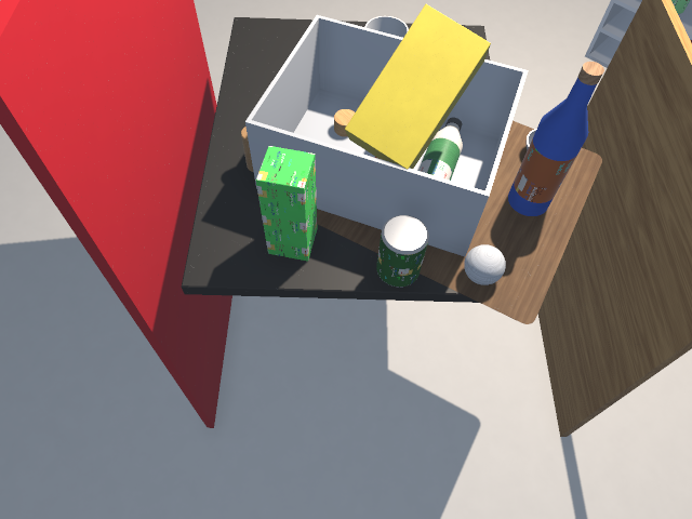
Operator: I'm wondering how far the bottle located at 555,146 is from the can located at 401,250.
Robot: about 11.6 inches
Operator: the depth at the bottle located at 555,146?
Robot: about 34.4 inches
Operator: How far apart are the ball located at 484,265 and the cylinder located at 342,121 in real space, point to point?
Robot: about 16.1 inches
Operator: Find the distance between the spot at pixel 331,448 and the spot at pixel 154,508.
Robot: about 19.9 inches
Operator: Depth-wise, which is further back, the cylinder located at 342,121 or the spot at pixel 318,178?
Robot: the cylinder located at 342,121
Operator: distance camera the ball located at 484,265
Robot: about 35.2 inches
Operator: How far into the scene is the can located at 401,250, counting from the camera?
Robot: about 33.3 inches
